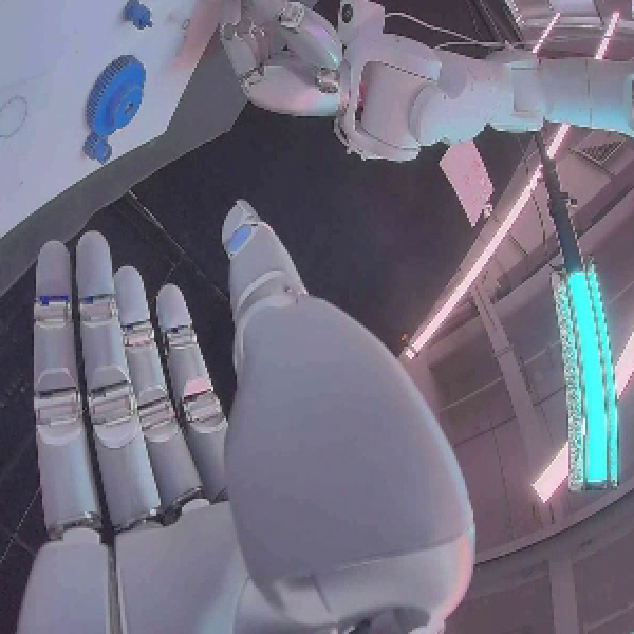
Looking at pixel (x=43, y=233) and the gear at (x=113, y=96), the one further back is pixel (x=43, y=233).
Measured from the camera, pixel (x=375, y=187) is 1012 mm away.
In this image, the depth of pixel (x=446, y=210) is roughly 1114 mm.
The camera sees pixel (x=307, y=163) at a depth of 915 mm.
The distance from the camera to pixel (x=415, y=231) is 1100 mm.
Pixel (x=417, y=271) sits 1148 mm from the camera.
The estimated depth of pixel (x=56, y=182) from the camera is 166 mm.
